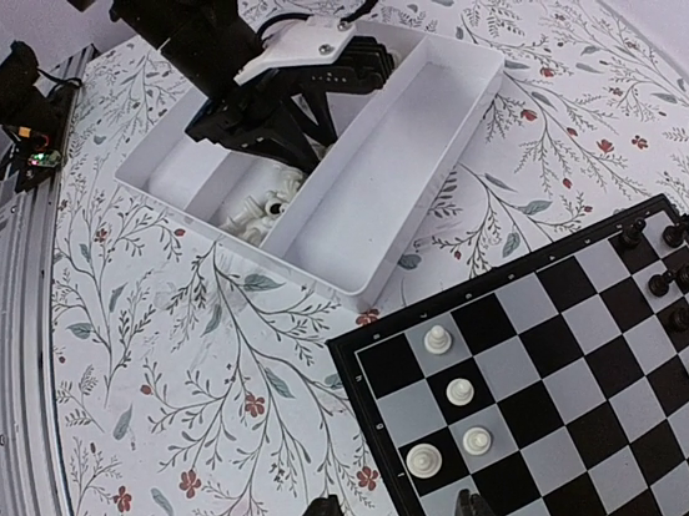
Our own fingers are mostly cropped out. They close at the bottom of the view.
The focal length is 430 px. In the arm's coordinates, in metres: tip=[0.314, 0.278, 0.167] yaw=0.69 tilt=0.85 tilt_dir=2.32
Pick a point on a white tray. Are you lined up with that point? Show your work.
White tray: pixel (340, 239)
Going straight down, the gripper lands at: (410, 487)
Gap right in the image ≈ -0.046 m
Gap up in the image ≈ 0.169 m
Image right, in the arm's axes = (cos(yaw), sin(yaw)) = (cos(0.69), sin(0.69)) = (0.771, 0.637)
Image up, in the arm's axes = (-sin(yaw), cos(yaw)) = (-0.637, 0.771)
Move = gap right * image right + gap up * image up = -0.046 * (0.771, 0.637) + 0.169 * (-0.637, 0.771) = (-0.143, 0.101) m
Target = tip + move = (0.314, 0.278) + (-0.143, 0.101) = (0.171, 0.379) m
Length of the move = sqrt((-0.143)^2 + 0.101^2) = 0.175 m
Lined up (within 0.02 m)? 0.175 >= 0.02, so no
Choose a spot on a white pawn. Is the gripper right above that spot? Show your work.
White pawn: pixel (436, 339)
Going straight down, the gripper lands at: (410, 487)
Gap right in the image ≈ 0.017 m
Gap up in the image ≈ 0.085 m
Image right, in the arm's axes = (cos(yaw), sin(yaw)) = (cos(0.69), sin(0.69)) = (0.771, 0.637)
Image up, in the arm's axes = (-sin(yaw), cos(yaw)) = (-0.637, 0.771)
Move = gap right * image right + gap up * image up = 0.017 * (0.771, 0.637) + 0.085 * (-0.637, 0.771) = (-0.041, 0.076) m
Target = tip + move = (0.314, 0.278) + (-0.041, 0.076) = (0.273, 0.354) m
Length of the move = sqrt((-0.041)^2 + 0.076^2) = 0.086 m
Lined up (within 0.02 m)? 0.086 >= 0.02, so no
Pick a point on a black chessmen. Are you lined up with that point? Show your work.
Black chessmen: pixel (675, 233)
Going straight down, the gripper lands at: (410, 487)
Gap right in the image ≈ 0.200 m
Gap up in the image ≈ 0.151 m
Image right, in the arm's axes = (cos(yaw), sin(yaw)) = (cos(0.69), sin(0.69)) = (0.771, 0.637)
Image up, in the arm's axes = (-sin(yaw), cos(yaw)) = (-0.637, 0.771)
Move = gap right * image right + gap up * image up = 0.200 * (0.771, 0.637) + 0.151 * (-0.637, 0.771) = (0.058, 0.244) m
Target = tip + move = (0.314, 0.278) + (0.058, 0.244) = (0.372, 0.522) m
Length of the move = sqrt(0.058^2 + 0.244^2) = 0.251 m
Lined up (within 0.02 m)? 0.251 >= 0.02, so no
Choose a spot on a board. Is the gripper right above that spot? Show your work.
Board: pixel (614, 473)
Going straight down, the gripper lands at: (410, 487)
Gap right in the image ≈ 0.123 m
Gap up in the image ≈ -0.004 m
Image right, in the arm's axes = (cos(yaw), sin(yaw)) = (cos(0.69), sin(0.69)) = (0.771, 0.637)
Image up, in the arm's axes = (-sin(yaw), cos(yaw)) = (-0.637, 0.771)
Move = gap right * image right + gap up * image up = 0.123 * (0.771, 0.637) + (-0.004) * (-0.637, 0.771) = (0.097, 0.075) m
Target = tip + move = (0.314, 0.278) + (0.097, 0.075) = (0.411, 0.353) m
Length of the move = sqrt(0.097^2 + 0.075^2) = 0.123 m
Lined up (within 0.02 m)? 0.123 >= 0.02, so no
